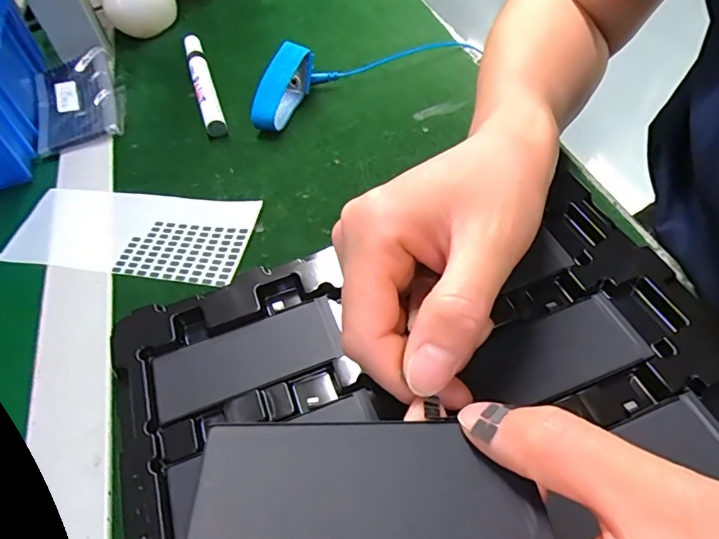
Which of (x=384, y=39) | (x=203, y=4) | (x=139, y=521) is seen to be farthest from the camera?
(x=203, y=4)

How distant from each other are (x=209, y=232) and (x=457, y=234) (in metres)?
0.187

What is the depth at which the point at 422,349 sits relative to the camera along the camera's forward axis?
0.158m

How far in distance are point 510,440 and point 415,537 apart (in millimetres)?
35

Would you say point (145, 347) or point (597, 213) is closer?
point (145, 347)

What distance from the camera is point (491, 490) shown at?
0.136 meters

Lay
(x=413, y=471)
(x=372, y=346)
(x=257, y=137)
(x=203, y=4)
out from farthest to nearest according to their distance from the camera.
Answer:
(x=203, y=4) → (x=257, y=137) → (x=372, y=346) → (x=413, y=471)

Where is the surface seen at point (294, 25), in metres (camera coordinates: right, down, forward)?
(-0.062, -0.232, 0.470)

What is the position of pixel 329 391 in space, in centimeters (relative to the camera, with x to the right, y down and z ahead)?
(-1.5, 5.8, 23.7)

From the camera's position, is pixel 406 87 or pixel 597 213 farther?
pixel 406 87

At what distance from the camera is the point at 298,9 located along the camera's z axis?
1.606 ft

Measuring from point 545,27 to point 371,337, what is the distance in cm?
24.8

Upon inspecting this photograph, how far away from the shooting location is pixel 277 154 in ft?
1.148

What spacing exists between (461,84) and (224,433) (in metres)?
0.322

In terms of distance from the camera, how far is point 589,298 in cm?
24.8

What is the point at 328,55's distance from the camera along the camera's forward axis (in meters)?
0.435

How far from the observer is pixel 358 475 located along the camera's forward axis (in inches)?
5.48

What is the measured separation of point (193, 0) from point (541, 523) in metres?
0.543

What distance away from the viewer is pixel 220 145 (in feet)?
1.196

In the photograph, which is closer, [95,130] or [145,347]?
[145,347]

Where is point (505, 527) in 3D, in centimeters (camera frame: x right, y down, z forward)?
(3.8, 6.7, 12.8)

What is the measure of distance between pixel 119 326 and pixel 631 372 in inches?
9.88

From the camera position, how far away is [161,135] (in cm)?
37.4
